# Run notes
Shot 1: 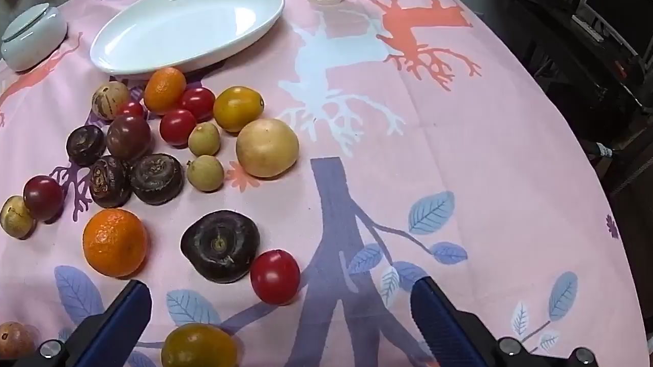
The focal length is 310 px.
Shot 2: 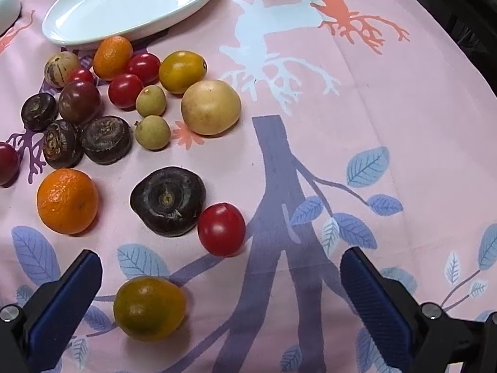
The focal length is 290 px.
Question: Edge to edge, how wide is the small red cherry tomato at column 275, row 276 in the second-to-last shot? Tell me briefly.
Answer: About 2.9 cm across.

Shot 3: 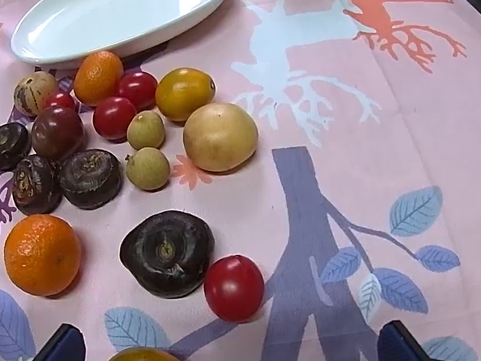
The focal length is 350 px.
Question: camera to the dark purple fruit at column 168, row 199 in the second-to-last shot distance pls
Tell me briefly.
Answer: Roughly 18.1 cm from the viewpoint.

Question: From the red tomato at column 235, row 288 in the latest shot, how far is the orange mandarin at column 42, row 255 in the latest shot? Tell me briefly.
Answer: roughly 10.2 cm

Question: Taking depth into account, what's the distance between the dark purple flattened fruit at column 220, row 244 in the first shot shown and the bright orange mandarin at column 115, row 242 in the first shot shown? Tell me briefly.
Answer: 6.7 cm

